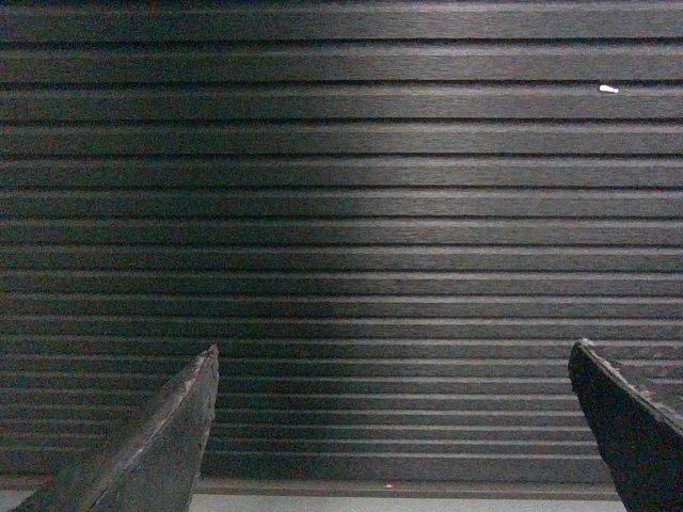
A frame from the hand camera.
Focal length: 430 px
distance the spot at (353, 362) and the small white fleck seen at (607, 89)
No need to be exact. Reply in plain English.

The vector from the spot at (353, 362) to the small white fleck seen at (607, 89) has a length of 28 centimetres.

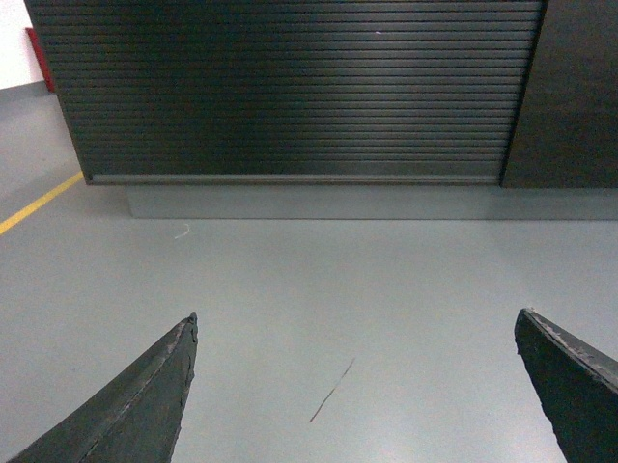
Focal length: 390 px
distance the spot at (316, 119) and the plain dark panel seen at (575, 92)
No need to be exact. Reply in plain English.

The vector from the spot at (316, 119) to the plain dark panel seen at (575, 92) has a length of 71 centimetres.

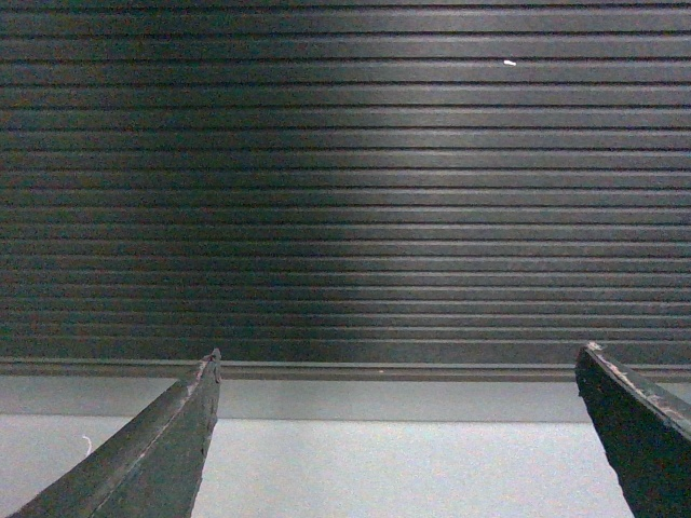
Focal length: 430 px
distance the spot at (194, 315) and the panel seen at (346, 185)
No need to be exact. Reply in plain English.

The vector from the spot at (194, 315) to the panel seen at (346, 185) has a length of 28 centimetres.

